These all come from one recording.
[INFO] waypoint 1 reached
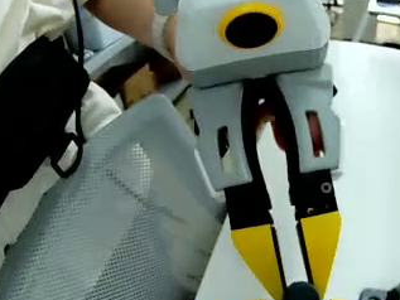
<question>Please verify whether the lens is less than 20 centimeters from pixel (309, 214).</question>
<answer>yes</answer>
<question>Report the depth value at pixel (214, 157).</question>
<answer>14.4 centimeters</answer>
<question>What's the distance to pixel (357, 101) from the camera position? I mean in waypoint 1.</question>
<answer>42.3 centimeters</answer>
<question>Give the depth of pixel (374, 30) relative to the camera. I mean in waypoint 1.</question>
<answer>225.1 centimeters</answer>
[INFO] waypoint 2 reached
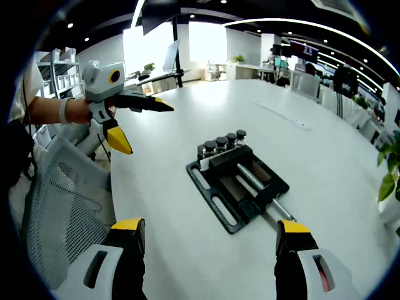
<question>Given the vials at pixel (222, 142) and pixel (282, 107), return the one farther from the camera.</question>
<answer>pixel (282, 107)</answer>
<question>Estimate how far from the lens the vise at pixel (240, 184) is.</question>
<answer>19.8 centimeters</answer>
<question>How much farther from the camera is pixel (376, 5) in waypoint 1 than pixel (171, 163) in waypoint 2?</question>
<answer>34.9 centimeters</answer>
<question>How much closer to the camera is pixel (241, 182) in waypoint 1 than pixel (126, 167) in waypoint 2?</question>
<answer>13.0 centimeters</answer>
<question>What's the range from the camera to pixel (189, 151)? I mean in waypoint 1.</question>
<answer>32.7 centimeters</answer>
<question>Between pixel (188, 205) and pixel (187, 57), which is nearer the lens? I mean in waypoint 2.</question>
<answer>pixel (188, 205)</answer>
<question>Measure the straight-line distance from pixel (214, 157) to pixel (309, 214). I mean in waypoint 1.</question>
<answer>5.8 centimeters</answer>
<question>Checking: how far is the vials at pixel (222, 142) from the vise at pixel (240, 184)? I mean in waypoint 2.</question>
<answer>7.3 centimeters</answer>
